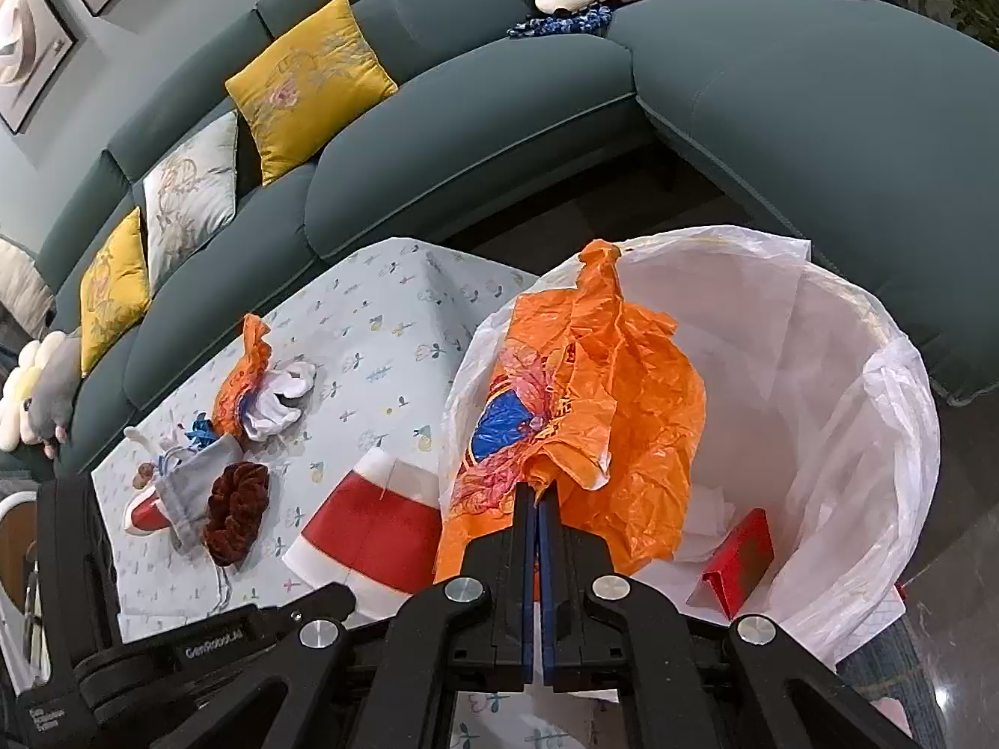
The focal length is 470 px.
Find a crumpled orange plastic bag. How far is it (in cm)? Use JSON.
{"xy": [594, 390], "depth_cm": 14.8}
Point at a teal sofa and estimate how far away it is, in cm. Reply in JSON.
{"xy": [833, 120], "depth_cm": 38.7}
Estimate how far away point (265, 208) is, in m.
0.882
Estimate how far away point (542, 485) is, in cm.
12.3
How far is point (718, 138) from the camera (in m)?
0.527
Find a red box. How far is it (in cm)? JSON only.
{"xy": [740, 562], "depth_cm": 31.8}
